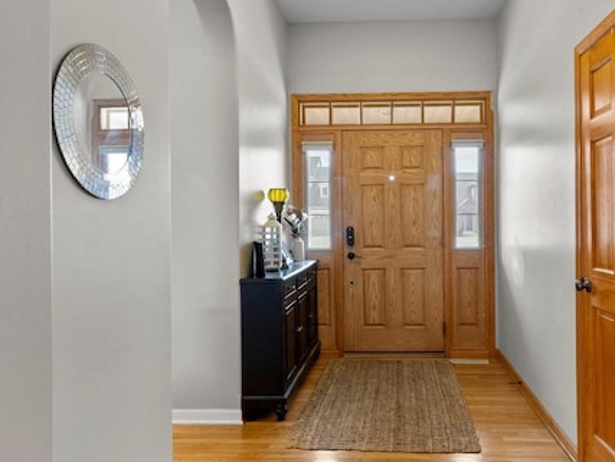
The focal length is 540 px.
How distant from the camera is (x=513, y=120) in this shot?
414 cm

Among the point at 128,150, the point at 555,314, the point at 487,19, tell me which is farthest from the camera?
the point at 487,19

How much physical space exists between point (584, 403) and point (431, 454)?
836 mm

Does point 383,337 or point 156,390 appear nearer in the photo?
point 156,390

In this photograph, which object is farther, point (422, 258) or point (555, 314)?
point (422, 258)

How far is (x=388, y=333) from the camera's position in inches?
200

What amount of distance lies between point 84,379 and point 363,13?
403 cm

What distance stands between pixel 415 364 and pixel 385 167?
182 cm

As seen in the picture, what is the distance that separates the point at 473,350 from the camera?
491cm

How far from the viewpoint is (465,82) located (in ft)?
16.1

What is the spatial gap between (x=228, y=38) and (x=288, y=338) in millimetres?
1963

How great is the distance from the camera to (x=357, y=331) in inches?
202

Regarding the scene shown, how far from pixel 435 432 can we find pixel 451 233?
7.38ft

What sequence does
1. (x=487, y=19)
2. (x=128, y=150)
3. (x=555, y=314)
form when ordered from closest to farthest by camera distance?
(x=128, y=150), (x=555, y=314), (x=487, y=19)

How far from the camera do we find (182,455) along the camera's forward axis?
10.0 ft

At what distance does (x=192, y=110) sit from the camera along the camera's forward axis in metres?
3.52

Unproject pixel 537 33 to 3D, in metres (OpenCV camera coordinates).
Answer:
(1.48, -1.27, 3.33)

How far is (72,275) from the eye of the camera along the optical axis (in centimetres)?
172

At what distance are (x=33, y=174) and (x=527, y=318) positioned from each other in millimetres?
3282

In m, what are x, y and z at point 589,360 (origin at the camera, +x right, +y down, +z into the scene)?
(1.34, 0.62, 2.44)

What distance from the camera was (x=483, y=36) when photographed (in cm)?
485

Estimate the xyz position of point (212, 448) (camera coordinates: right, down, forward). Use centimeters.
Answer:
(-52, 122, 312)
